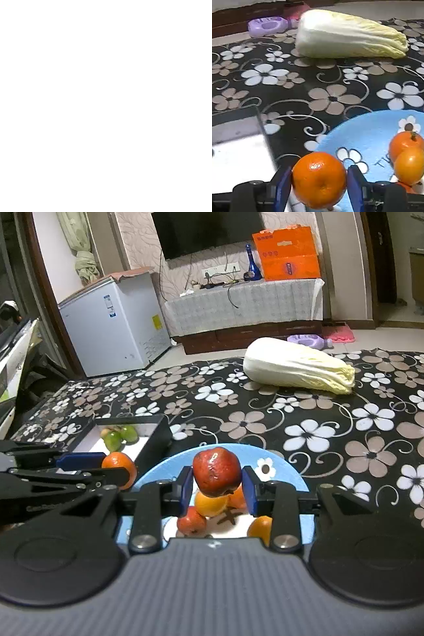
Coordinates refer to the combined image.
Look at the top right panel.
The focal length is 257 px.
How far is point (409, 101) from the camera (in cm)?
36.0
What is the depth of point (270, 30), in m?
1.567
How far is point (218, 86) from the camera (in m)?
0.391
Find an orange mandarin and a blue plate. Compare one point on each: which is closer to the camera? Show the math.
Orange mandarin: at (319, 180), depth ≈ 15.2 cm
Blue plate: at (354, 133), depth ≈ 27.5 cm
Compare the depths: 15.2 < 27.5
Closer: orange mandarin
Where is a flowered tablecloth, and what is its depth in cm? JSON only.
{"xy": [406, 92], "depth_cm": 37.6}
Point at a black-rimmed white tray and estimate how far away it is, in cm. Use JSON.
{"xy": [259, 116], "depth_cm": 27.2}
